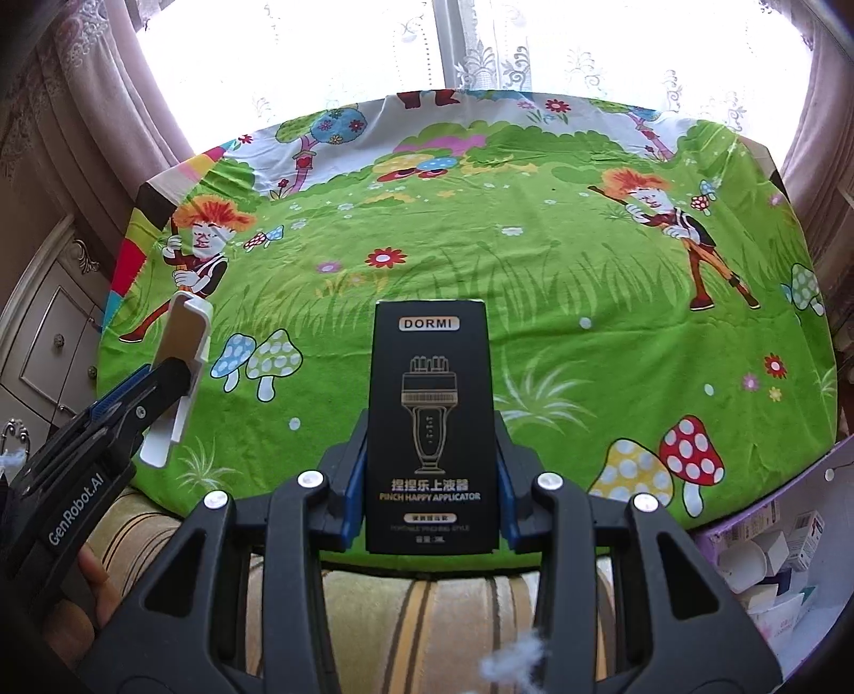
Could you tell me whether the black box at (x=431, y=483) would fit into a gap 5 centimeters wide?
Yes.

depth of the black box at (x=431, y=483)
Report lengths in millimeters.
Roughly 84 millimeters.

